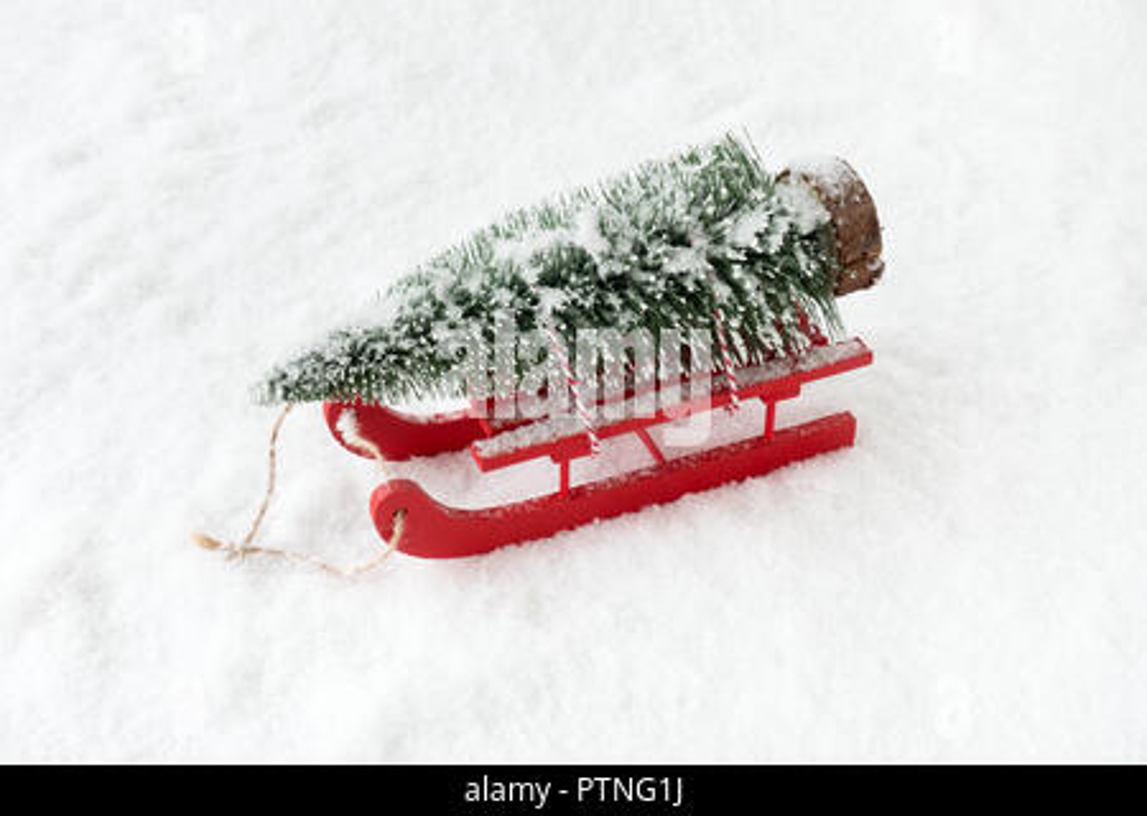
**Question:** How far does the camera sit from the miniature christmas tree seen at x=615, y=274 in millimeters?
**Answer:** ~435mm

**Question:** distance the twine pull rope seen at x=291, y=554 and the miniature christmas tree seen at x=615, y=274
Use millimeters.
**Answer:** ~112mm

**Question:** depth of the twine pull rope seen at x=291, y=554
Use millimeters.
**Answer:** ~466mm

